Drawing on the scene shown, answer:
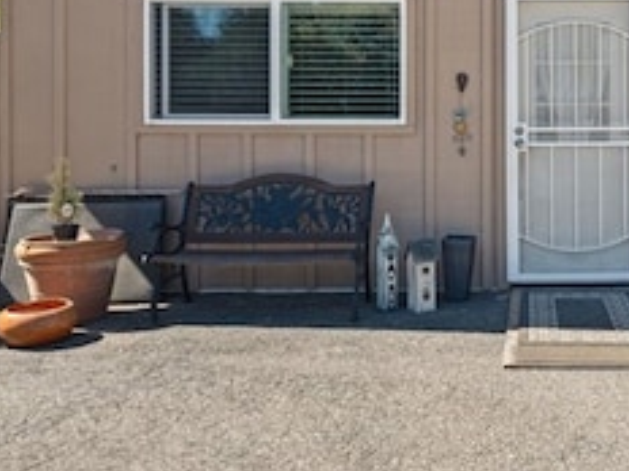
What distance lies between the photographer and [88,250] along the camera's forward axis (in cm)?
545

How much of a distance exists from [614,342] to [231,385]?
6.43 feet

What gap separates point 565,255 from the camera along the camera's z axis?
5.49 meters

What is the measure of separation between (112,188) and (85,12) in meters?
1.22

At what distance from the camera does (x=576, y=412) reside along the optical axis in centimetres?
350

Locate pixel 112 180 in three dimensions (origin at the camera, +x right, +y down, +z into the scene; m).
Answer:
(-1.31, -0.42, 6.08)

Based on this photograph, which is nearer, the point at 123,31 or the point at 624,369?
the point at 624,369

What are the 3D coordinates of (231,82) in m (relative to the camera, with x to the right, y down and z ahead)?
(-0.54, -1.07, 5.83)

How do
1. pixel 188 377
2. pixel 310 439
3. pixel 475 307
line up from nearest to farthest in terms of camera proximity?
pixel 310 439 < pixel 188 377 < pixel 475 307

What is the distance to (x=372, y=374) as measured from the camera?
420cm

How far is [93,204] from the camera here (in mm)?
5935

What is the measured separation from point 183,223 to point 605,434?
328 cm

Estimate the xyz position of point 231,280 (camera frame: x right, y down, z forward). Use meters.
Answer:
(-0.51, 0.28, 6.00)

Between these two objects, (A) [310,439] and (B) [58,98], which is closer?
(A) [310,439]

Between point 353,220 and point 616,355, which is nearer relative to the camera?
point 616,355

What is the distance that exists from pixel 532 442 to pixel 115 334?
2.79 metres

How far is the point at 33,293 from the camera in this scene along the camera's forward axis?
5631mm

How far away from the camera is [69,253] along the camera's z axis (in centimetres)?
542

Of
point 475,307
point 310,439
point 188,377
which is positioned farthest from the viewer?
point 475,307

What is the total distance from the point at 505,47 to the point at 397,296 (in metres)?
1.81

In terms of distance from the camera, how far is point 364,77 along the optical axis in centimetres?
558

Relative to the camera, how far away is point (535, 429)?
3.39 m

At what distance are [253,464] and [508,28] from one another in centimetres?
326
